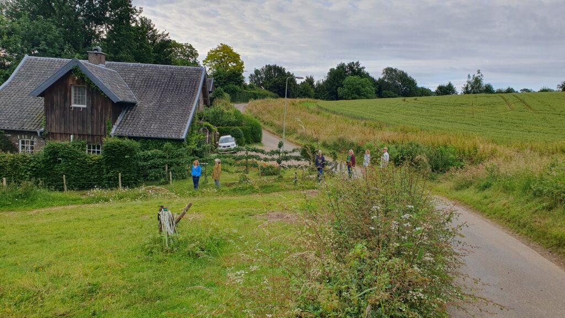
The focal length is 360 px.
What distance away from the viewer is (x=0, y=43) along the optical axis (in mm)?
37156

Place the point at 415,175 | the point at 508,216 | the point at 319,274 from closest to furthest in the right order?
the point at 319,274 → the point at 415,175 → the point at 508,216

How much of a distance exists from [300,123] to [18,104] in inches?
1018

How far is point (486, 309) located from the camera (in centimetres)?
642

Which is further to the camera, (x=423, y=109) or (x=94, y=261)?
(x=423, y=109)

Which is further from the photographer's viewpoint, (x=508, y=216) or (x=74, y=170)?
(x=74, y=170)

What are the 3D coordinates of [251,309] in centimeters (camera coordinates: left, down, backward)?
(35, 170, -410)

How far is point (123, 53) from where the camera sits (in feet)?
149

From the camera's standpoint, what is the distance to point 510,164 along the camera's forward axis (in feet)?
52.5

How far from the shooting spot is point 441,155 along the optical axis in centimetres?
2280

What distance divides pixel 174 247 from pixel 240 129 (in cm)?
2996

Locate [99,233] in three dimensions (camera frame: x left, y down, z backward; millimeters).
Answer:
(5264, 2152, -10445)

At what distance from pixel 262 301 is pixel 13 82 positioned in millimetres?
28752

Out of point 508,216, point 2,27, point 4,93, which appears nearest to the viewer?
point 508,216

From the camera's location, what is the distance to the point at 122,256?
848 cm

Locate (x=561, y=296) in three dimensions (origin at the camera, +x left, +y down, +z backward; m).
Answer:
(-5.55, 2.73, -7.21)

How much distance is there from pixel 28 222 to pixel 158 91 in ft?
46.9

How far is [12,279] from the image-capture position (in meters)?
7.12

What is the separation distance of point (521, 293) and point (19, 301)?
369 inches

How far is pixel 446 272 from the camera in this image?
5422 millimetres

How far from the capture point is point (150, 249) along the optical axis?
8.80 meters

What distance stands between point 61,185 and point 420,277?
19405 mm

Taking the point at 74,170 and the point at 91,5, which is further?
the point at 91,5
